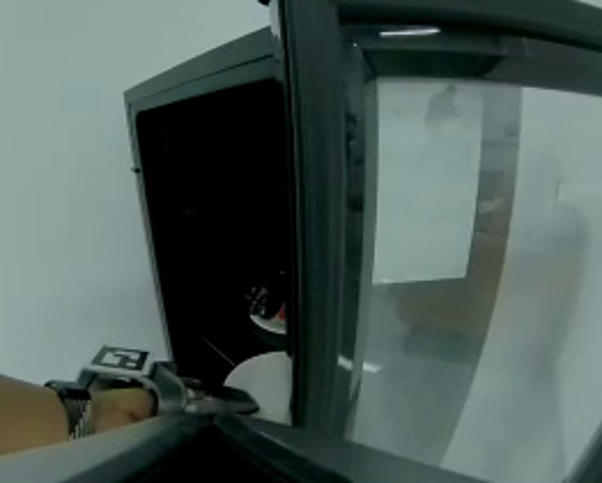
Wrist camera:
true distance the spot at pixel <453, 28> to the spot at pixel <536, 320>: 55.9 cm
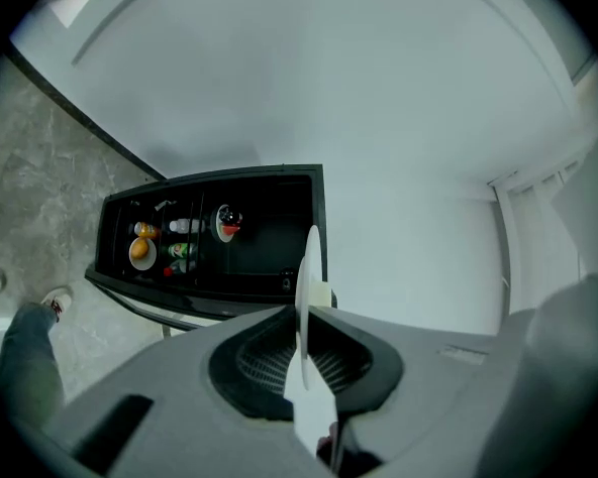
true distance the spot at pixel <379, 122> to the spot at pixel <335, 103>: 20.1 cm
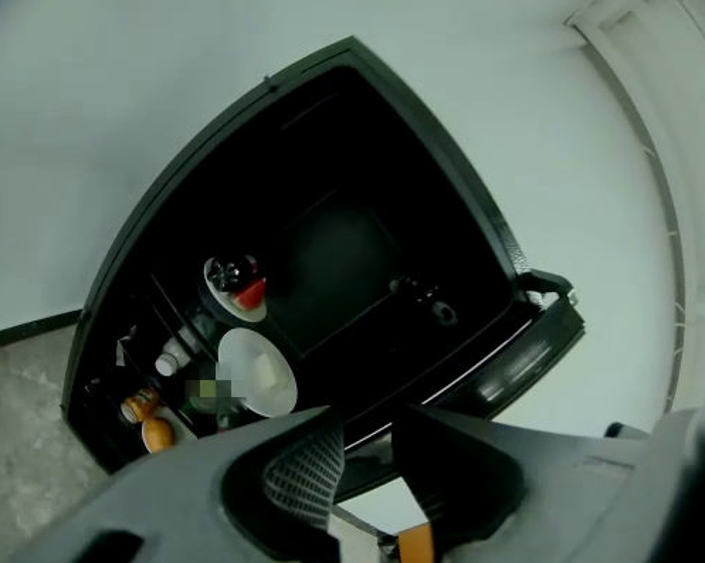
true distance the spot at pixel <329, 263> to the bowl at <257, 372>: 28.7 cm
